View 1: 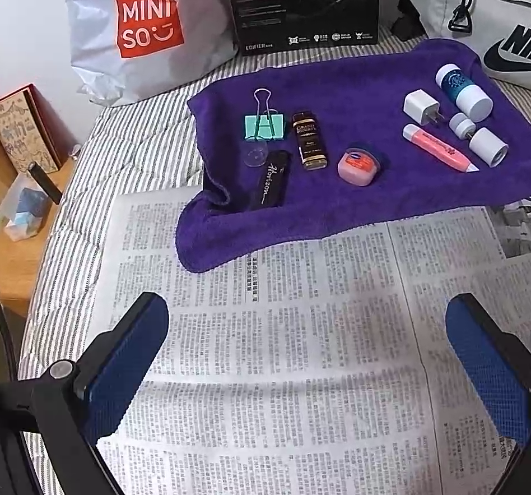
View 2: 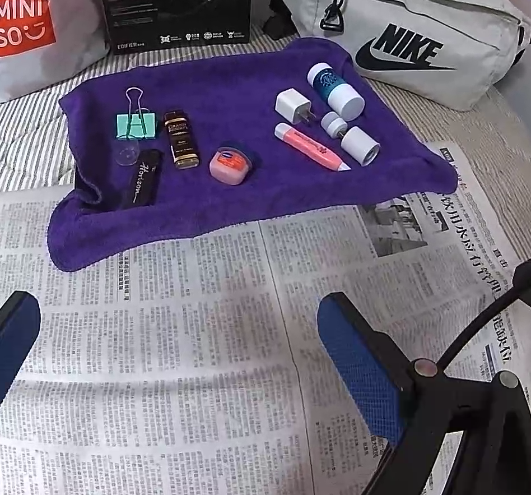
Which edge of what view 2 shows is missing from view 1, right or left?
right
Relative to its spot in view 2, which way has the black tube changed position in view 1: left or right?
right
